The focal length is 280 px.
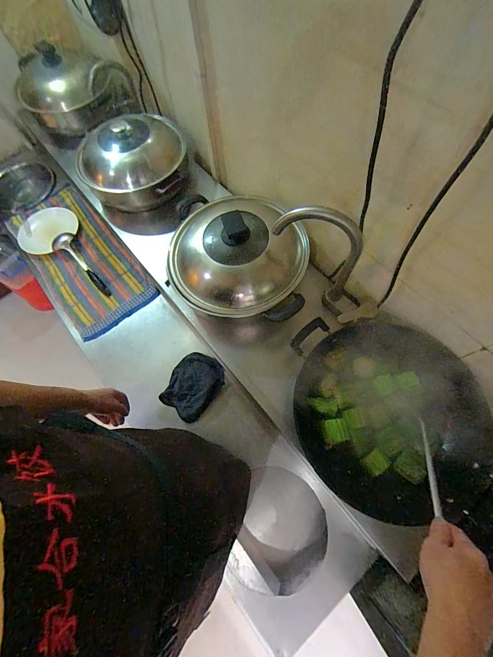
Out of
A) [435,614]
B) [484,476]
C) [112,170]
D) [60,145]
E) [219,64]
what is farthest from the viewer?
[60,145]

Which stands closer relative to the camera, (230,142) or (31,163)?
(230,142)

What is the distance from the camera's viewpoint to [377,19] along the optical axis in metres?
0.367

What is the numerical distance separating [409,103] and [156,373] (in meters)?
0.792

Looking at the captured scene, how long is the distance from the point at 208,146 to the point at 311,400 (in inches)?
31.45

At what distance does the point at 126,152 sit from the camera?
2.494 ft

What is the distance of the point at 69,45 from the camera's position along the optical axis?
2.971ft

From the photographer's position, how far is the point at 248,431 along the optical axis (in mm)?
762

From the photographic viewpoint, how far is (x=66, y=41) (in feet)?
2.972

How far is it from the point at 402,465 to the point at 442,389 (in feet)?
0.606

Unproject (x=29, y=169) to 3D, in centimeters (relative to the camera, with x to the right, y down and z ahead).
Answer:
(-81.2, -59.6, 104.8)

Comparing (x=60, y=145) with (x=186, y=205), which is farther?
(x=60, y=145)

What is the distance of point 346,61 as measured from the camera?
1.423ft

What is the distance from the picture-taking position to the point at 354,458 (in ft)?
1.939

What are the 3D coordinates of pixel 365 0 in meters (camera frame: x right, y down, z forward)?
(0.153, -0.421, 0.360)

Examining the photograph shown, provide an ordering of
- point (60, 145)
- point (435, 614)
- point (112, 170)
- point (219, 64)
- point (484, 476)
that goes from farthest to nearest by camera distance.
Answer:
1. point (60, 145)
2. point (112, 170)
3. point (219, 64)
4. point (484, 476)
5. point (435, 614)

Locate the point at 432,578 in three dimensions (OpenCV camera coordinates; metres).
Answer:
(0.211, 0.285, 0.319)

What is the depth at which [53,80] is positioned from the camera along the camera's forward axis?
2.836 ft

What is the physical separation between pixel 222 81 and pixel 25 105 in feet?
2.334

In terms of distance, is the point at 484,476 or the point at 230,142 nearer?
the point at 484,476

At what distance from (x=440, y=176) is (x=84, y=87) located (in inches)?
40.85

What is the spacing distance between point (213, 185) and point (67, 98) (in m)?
0.525

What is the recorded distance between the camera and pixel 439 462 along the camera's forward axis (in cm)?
55.9
